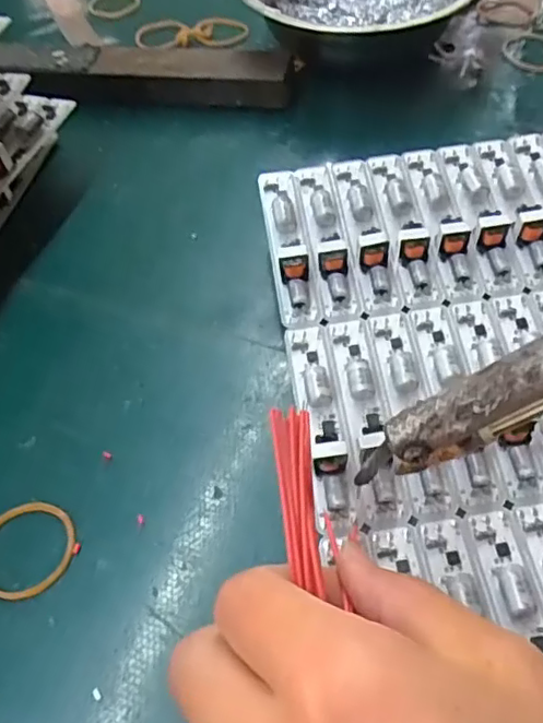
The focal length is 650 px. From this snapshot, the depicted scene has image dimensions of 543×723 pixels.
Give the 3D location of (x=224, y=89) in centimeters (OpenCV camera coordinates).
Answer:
(-2.4, -14.1, 33.6)

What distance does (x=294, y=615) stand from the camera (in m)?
0.13

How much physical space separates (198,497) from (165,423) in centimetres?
3.2

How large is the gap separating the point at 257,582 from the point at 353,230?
154mm

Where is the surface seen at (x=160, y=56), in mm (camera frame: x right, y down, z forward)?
(-59, -163, 349)

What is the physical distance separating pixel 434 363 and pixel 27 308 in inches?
6.54

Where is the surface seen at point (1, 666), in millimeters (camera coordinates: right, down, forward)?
(-76, 86, 184)

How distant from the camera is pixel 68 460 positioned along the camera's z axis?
0.22 metres

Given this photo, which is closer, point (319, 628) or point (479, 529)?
point (319, 628)

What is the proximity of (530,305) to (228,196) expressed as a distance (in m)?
0.14

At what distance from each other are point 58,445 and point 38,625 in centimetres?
6.1

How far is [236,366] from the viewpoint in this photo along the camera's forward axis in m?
0.24

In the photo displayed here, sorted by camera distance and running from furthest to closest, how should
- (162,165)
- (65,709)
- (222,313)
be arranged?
(162,165) → (222,313) → (65,709)

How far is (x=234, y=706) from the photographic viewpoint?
0.13 metres

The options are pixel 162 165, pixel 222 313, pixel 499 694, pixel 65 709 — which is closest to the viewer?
pixel 499 694

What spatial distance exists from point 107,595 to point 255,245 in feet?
0.50

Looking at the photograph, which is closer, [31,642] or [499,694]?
[499,694]

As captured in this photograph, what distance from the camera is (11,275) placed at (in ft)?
0.93

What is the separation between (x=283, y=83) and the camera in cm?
32.8

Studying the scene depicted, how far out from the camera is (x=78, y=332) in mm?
260

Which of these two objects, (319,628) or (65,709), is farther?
(65,709)

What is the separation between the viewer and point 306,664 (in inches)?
4.53

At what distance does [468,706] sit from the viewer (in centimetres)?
10.9
